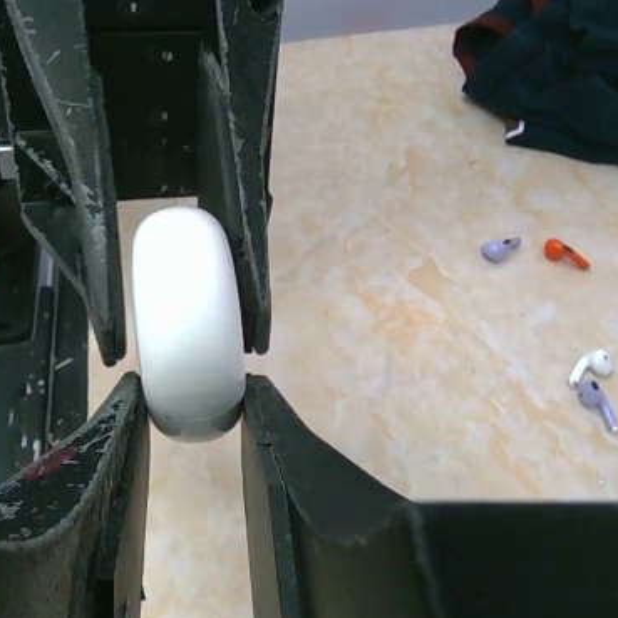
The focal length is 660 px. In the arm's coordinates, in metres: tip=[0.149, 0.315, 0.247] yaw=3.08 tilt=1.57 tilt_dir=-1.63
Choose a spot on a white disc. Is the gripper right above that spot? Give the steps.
White disc: pixel (185, 300)
Where the gripper would land: (204, 387)
Gap right in the picture ≈ -0.002 m
Gap up in the picture ≈ -0.005 m (measured in the arm's xy plane; from this camera angle, the point appears above the landing spot)
Picture right, in the arm's axes = (cos(yaw), sin(yaw)) = (cos(3.08), sin(3.08)) = (-0.998, 0.062)
Picture up, in the arm's axes = (-sin(yaw), cos(yaw)) = (-0.062, -0.998)
Move = gap right * picture right + gap up * picture up = -0.002 * (-0.998, 0.062) + (-0.005) * (-0.062, -0.998) = (0.002, 0.005) m
Goal = tip + move = (0.149, 0.315) + (0.002, 0.005) = (0.151, 0.320) m
Distance to move = sqrt(0.002^2 + 0.005^2) = 0.005 m
Lined up (within 0.02 m)? 0.005 < 0.02, so yes
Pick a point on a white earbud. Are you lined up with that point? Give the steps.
White earbud: pixel (595, 360)
Where the gripper would land: (204, 387)
Gap right in the picture ≈ 0.231 m
Gap up in the picture ≈ 0.150 m
Picture right, in the arm's axes = (cos(yaw), sin(yaw)) = (cos(3.08), sin(3.08)) = (-0.998, 0.062)
Picture up, in the arm's axes = (-sin(yaw), cos(yaw)) = (-0.062, -0.998)
Move = gap right * picture right + gap up * picture up = 0.231 * (-0.998, 0.062) + 0.150 * (-0.062, -0.998) = (-0.240, -0.135) m
Goal = tip + move = (0.149, 0.315) + (-0.240, -0.135) = (-0.091, 0.180) m
Distance to move = sqrt((-0.240)^2 + (-0.135)^2) = 0.275 m
Lined up (within 0.02 m)? 0.275 >= 0.02, so no
